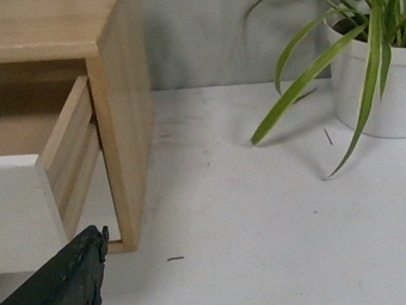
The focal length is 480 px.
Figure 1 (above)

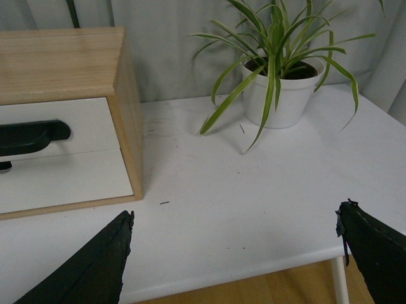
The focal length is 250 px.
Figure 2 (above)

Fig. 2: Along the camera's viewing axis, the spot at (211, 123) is 53.6 cm out.
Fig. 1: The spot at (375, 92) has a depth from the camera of 50.8 cm.
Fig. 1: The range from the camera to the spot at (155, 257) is 46.4 cm.
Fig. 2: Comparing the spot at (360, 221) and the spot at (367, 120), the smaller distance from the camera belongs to the spot at (360, 221).
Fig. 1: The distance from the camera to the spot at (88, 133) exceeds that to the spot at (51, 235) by 8.4 cm.
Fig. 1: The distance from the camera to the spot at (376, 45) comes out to 48.8 cm.
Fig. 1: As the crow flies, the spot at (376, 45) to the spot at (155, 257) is 31.4 cm.
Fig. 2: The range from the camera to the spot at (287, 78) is 57.6 cm.
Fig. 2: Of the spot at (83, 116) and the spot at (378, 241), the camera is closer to the spot at (378, 241).
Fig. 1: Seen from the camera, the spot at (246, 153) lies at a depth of 59.1 cm.
